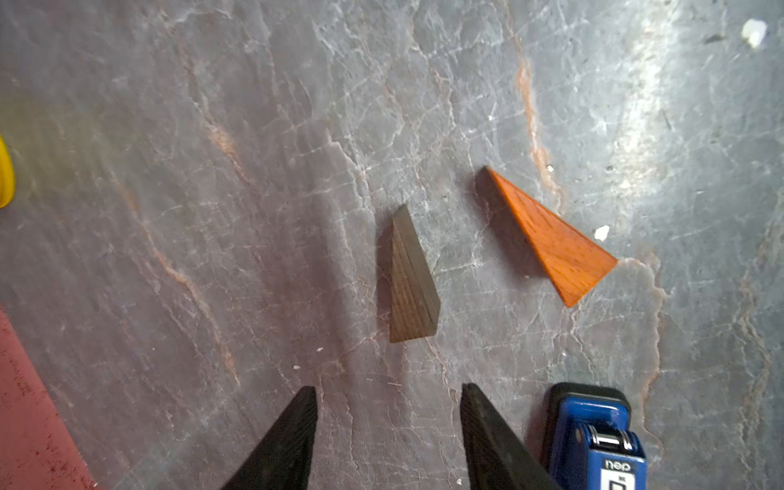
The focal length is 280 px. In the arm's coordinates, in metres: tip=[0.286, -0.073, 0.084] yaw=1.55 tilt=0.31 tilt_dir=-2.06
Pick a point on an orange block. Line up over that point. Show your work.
Orange block: at (575, 261)
Going straight down, the gripper lands at: (414, 321)
Gap right in the picture ≈ 0.064 m
Gap up in the picture ≈ 0.037 m
Picture right, in the arm's axes = (cos(yaw), sin(yaw)) = (cos(1.55), sin(1.55)) = (0.021, 1.000)
Picture up, in the arm's axes = (-sin(yaw), cos(yaw)) = (-1.000, 0.021)
Move = gap right × picture right + gap up × picture up = 0.064 × (0.021, 1.000) + 0.037 × (-1.000, 0.021) = (-0.036, 0.065) m
Target = tip + move = (0.286, -0.073) + (-0.036, 0.065) = (0.250, -0.008) m
Distance to move = √((-0.036)² + 0.065²) = 0.074 m
Lined up before moving (within 0.02 m)? 0.074 ≥ 0.02, so no
